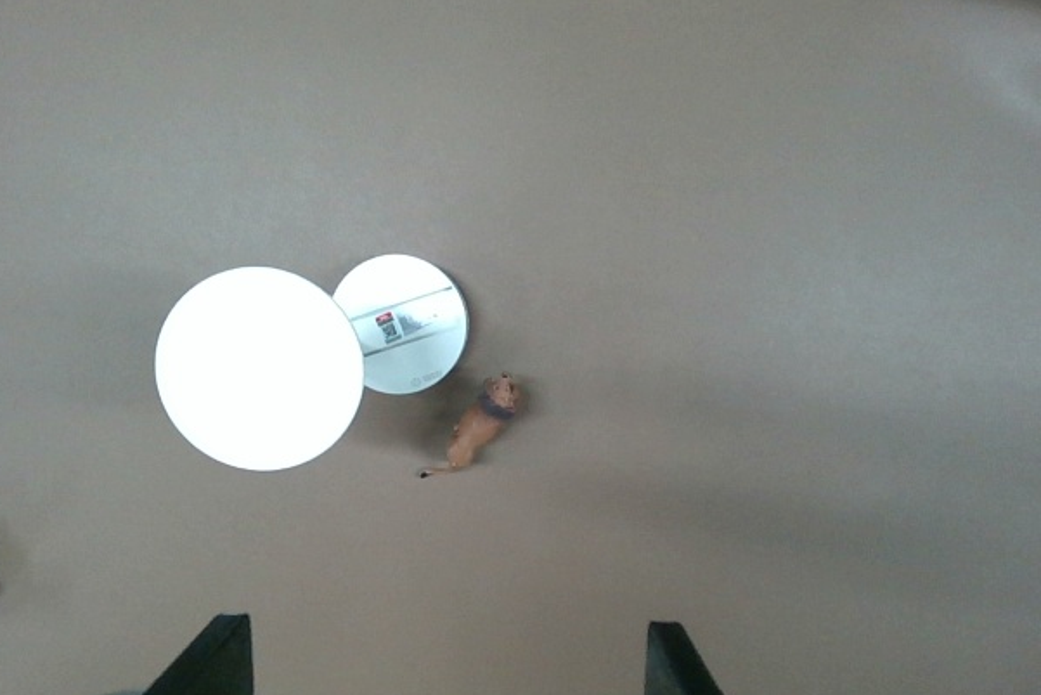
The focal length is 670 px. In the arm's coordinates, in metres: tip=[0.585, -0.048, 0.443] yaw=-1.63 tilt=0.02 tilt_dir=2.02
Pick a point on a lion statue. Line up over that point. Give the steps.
Lion statue: pixel (482, 422)
Spot straight below the gripper: (490, 433)
Error right in the picture ≈ -0.007 m
Error up in the picture ≈ 0.010 m
Picture right, in the arm's axes = (cos(yaw), sin(yaw)) = (cos(-1.63), sin(-1.63)) = (-0.059, -0.998)
Picture up, in the arm's axes = (-sin(yaw), cos(yaw)) = (0.998, -0.059)
Move = error right · picture right + error up · picture up = -0.007 · (-0.059, -0.998) + 0.010 · (0.998, -0.059) = (0.010, 0.006) m
New position = tip + move = (0.585, -0.048) + (0.010, 0.006) = (0.595, -0.042) m
Length of the move = √(0.010² + 0.006²) = 0.012 m
Lined up before moving (within 0.02 m)? 0.012 < 0.02, so yes
